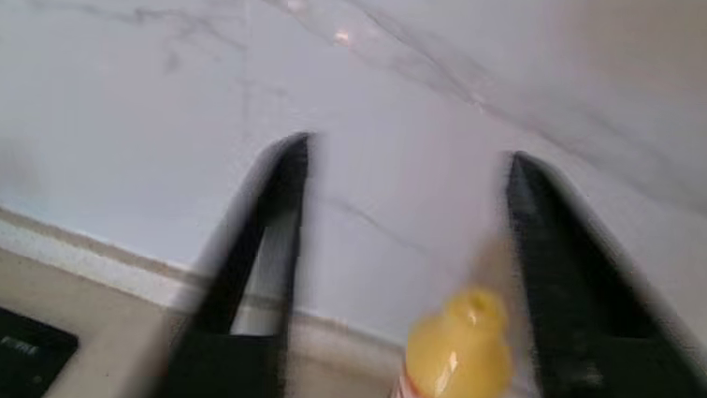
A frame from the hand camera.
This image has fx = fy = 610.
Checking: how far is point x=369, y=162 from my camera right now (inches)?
I'd say 15.5 in.
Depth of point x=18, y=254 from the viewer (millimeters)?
The camera is 557 mm from point x=18, y=254.
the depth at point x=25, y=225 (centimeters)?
Its depth is about 53.5 cm.
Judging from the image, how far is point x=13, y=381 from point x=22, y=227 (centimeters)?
I get 13.7 cm.
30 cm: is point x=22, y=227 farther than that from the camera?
Yes
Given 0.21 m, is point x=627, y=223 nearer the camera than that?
No
